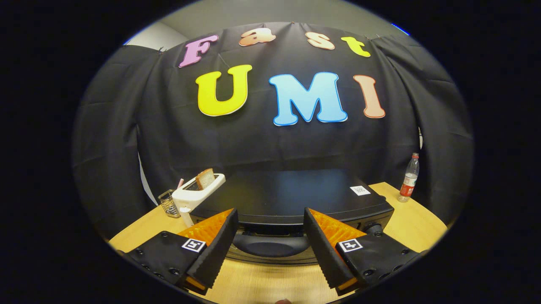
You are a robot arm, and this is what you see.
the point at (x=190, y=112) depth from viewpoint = 58.2 centimetres
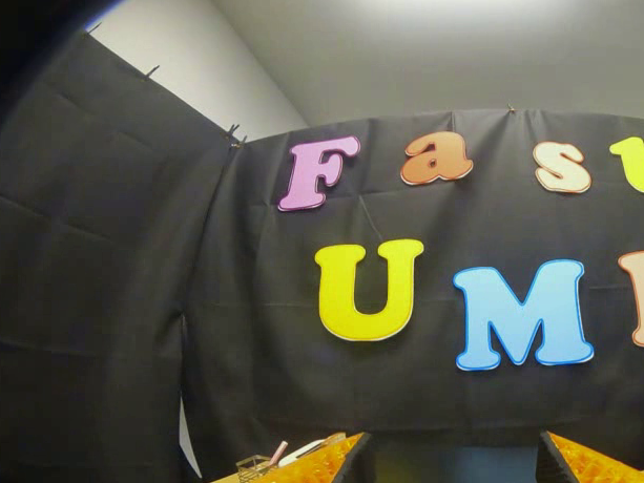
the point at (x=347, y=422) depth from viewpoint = 76.0 centimetres
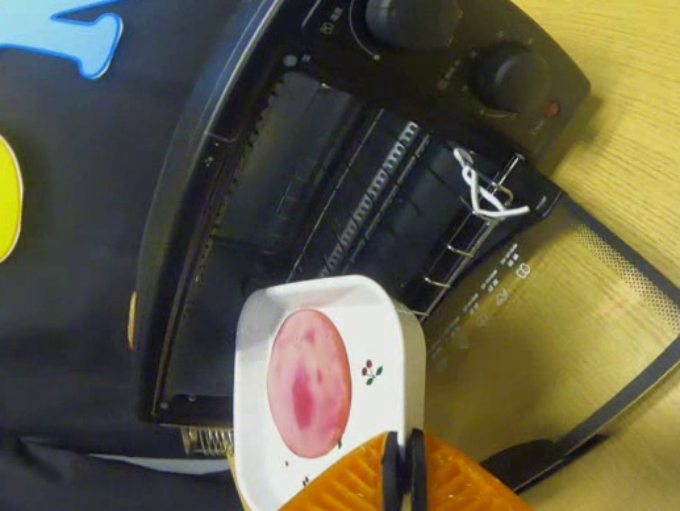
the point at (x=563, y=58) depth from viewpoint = 16.8 centimetres
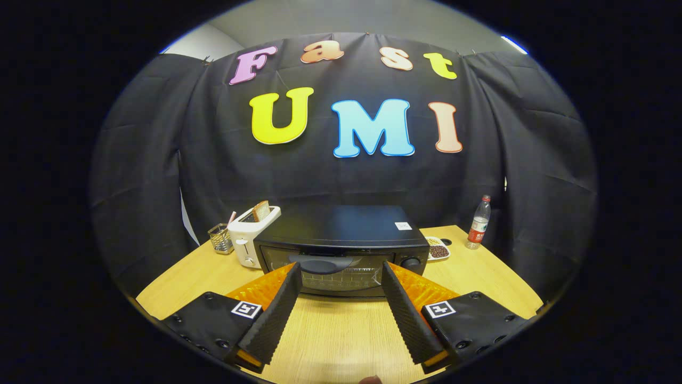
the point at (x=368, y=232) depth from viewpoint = 30.9 centimetres
